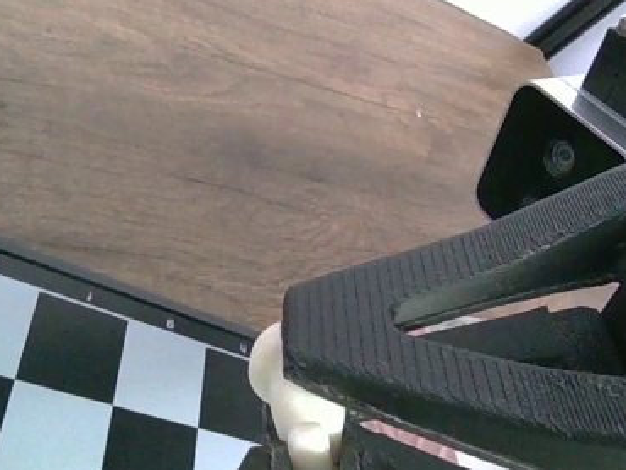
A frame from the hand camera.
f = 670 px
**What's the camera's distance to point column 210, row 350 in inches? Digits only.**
9.8

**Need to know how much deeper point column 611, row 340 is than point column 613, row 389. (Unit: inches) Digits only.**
2.1

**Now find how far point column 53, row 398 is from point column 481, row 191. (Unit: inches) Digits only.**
5.6

